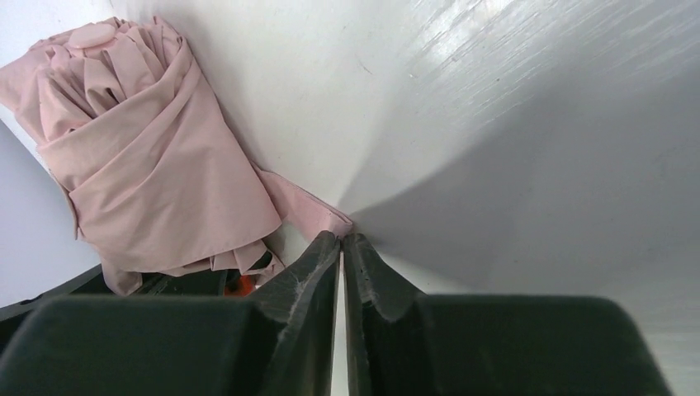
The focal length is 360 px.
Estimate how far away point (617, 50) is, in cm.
6.8
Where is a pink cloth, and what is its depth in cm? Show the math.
Location: (176, 205)
Endpoints: (93, 25), (237, 267)
Span in pixels = √((237 - 93)² + (267 - 25)²) = 282 px
Actual span ≈ 11.2 cm
Distance = focal length × actual span / span in pixels = 360 × 11.2 / 282 = 14.3 cm
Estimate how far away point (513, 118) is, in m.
0.087
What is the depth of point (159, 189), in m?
0.138
